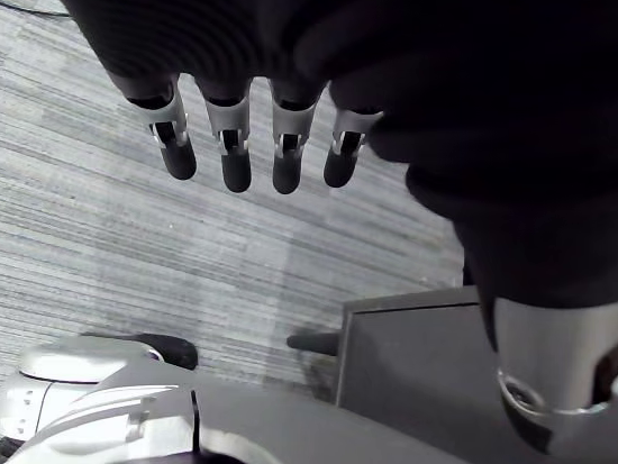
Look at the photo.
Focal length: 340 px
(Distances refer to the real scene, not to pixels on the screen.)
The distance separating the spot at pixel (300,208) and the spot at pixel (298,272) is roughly 133 mm.
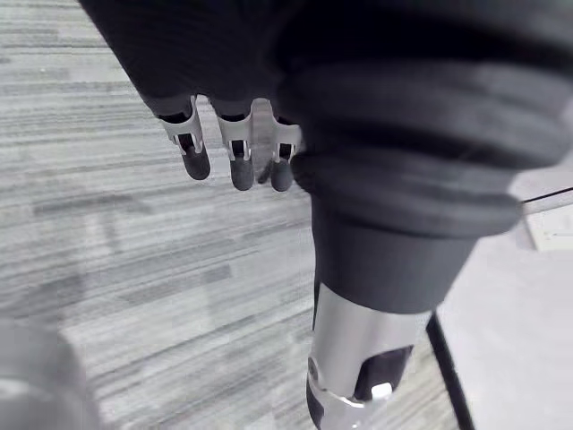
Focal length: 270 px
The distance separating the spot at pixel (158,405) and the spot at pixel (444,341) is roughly 744 mm.
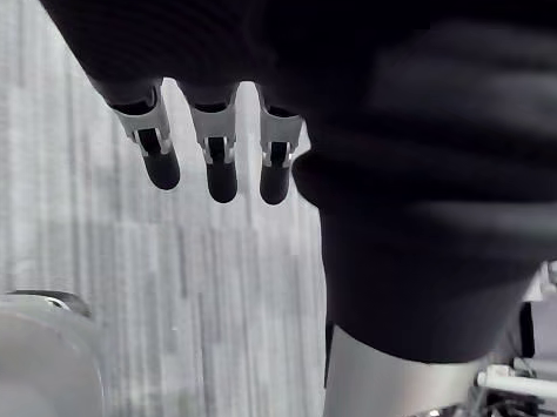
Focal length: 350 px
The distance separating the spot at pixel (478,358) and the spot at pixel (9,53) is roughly 739 mm.
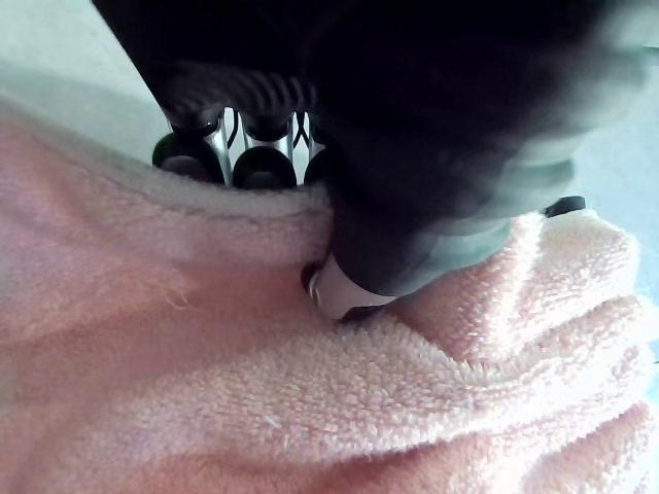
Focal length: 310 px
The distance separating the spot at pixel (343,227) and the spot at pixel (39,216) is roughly 125 mm.
